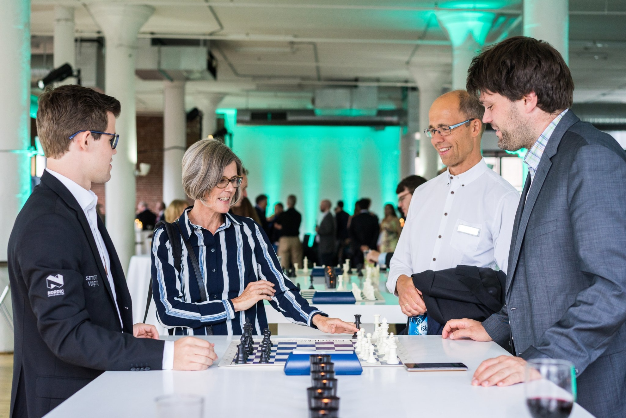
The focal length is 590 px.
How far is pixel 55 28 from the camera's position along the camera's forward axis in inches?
340

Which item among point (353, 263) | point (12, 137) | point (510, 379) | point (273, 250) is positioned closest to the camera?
point (510, 379)

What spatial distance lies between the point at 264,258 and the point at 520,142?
110 cm

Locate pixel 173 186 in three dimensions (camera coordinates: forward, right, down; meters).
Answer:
(12.49, -2.97, -0.48)

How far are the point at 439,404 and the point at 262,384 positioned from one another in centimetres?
43

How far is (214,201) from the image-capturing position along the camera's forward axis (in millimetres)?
2264

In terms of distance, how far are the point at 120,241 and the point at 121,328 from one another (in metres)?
7.08

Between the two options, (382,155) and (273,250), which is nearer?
(273,250)

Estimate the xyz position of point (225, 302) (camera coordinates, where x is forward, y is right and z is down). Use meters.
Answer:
(2.13, -0.32, 0.34)

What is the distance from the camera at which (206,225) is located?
2.31 m

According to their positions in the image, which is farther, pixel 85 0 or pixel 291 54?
pixel 291 54

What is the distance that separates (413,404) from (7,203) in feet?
15.1

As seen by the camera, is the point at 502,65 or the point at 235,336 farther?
the point at 235,336

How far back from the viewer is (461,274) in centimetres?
226

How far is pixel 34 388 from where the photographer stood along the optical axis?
1562mm

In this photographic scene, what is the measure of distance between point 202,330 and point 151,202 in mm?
16521

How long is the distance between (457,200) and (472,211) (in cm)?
9

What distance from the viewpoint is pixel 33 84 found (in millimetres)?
11203

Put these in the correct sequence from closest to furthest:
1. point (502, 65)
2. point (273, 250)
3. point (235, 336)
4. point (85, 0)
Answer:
1. point (502, 65)
2. point (235, 336)
3. point (273, 250)
4. point (85, 0)

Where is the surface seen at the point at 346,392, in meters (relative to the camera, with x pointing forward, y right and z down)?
(1.35, 0.08, 0.42)

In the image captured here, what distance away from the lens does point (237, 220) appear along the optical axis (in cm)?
236

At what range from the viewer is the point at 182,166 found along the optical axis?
7.52 feet

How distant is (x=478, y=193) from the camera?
251 cm
